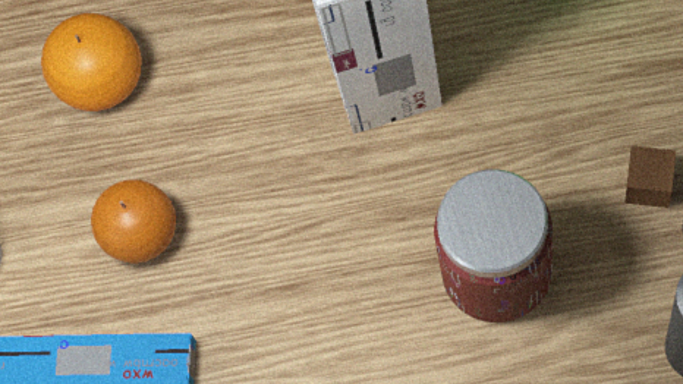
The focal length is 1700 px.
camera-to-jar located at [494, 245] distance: 1.18 metres
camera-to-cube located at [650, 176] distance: 1.27 metres
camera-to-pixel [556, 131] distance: 1.33 metres
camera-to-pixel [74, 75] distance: 1.32 metres
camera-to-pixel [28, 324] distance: 1.32 metres
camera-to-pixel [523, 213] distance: 1.18 metres
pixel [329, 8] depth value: 1.15 metres
